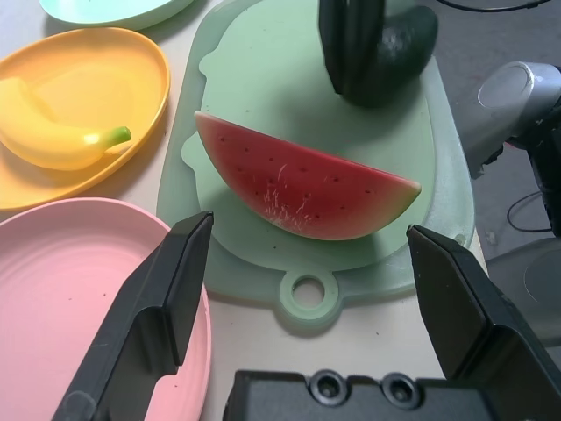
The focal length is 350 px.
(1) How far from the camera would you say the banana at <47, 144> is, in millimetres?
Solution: From where the picture was taken, the banana at <47, 144> is about 232 mm away.
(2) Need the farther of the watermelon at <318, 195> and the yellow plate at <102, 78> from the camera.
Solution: Of the two, the watermelon at <318, 195> and the yellow plate at <102, 78>, the farther is the yellow plate.
